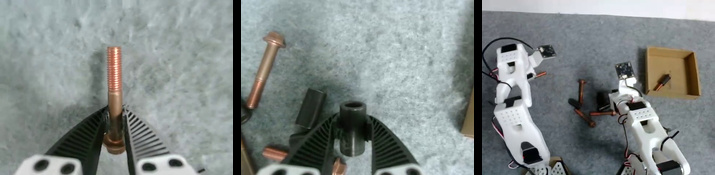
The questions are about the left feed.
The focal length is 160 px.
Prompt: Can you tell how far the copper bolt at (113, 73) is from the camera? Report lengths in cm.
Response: 11.0 cm

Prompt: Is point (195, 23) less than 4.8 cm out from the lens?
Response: Nope

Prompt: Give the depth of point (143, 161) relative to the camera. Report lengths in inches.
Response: 2.8 in

